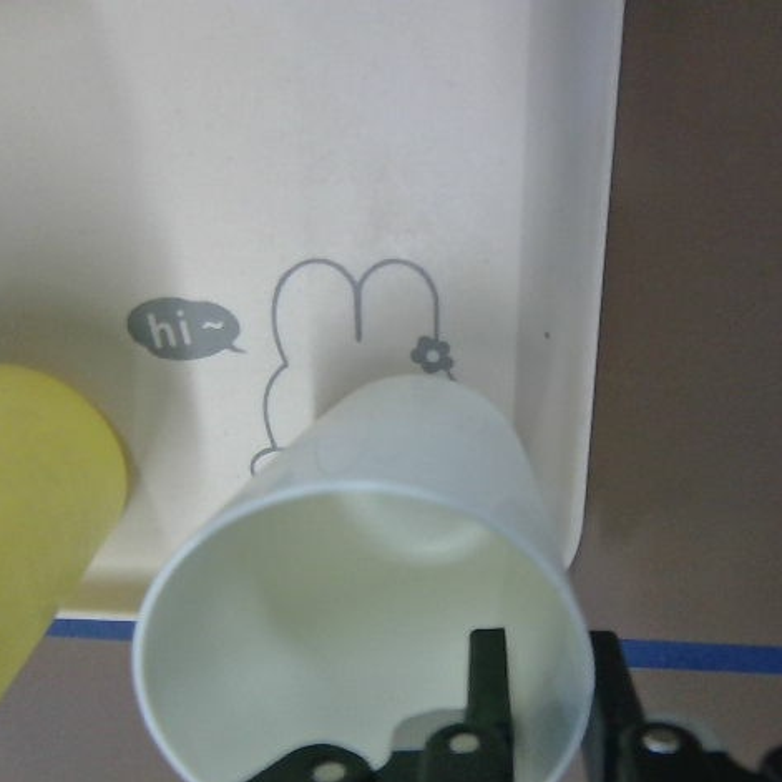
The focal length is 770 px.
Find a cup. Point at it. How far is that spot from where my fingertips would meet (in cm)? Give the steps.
Where the fingertips would meet: at (553, 677), depth ≈ 16.0 cm
Cup: at (311, 621), depth ≈ 18.5 cm
Ahead = object depth - fingertip depth = 18.5 - 16.0 = 2.5 cm
Right of the fingertips ≈ -5.6 cm
Down from the fingertips ≈ -0.4 cm
Distance = sqrt(ahead^2 + right^2 + down^2) = sqrt(2.5^2 + (-5.6)^2 + (-0.4)^2) = 6.1 cm
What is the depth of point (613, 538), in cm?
21.6
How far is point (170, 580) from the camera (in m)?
0.137
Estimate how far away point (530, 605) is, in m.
0.179
